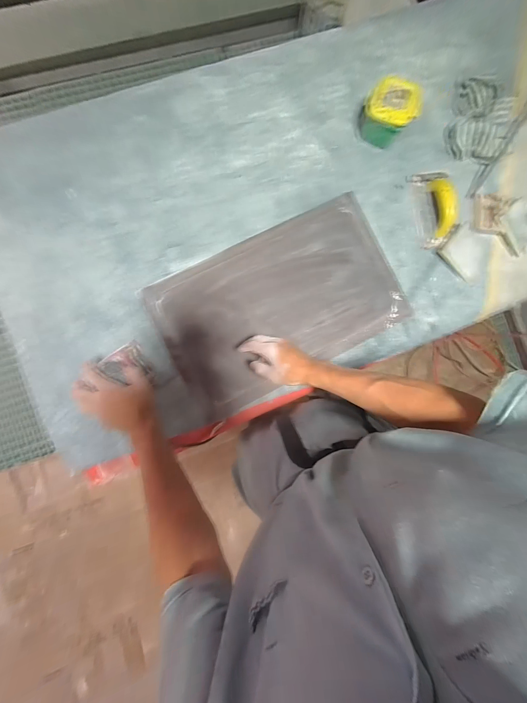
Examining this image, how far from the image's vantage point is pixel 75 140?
0.600m

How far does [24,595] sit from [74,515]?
398 mm

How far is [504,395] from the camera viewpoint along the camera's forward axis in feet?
0.912

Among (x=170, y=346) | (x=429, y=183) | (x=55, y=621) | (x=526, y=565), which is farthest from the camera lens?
(x=55, y=621)

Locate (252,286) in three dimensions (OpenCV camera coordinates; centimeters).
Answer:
(-2.7, -15.2, 62.5)

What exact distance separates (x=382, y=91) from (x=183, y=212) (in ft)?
1.724

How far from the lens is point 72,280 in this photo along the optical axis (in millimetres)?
594

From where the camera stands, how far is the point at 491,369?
1.485 meters

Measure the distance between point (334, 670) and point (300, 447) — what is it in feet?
0.869

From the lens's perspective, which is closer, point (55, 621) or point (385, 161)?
point (385, 161)

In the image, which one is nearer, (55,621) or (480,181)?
(480,181)

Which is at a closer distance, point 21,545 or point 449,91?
point 449,91

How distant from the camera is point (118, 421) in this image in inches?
17.42

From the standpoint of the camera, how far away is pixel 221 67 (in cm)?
64.8

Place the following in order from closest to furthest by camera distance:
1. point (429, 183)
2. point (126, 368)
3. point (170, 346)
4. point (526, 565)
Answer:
1. point (526, 565)
2. point (126, 368)
3. point (170, 346)
4. point (429, 183)

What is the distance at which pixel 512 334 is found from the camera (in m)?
1.543

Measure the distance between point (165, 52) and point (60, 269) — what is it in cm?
166.0

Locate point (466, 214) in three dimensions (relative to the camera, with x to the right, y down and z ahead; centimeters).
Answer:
(53.4, -36.0, 69.9)

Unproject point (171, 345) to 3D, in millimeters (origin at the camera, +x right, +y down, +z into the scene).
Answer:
(-202, -14, 585)

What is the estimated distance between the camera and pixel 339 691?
162mm

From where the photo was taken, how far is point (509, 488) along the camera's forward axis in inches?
8.24

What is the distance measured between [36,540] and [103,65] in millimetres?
2441

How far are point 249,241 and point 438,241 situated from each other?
47.3 cm
